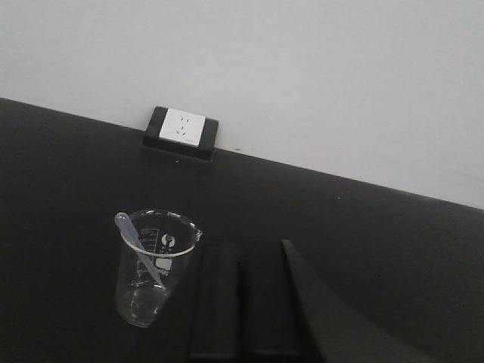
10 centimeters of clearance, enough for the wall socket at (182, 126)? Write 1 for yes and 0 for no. 1
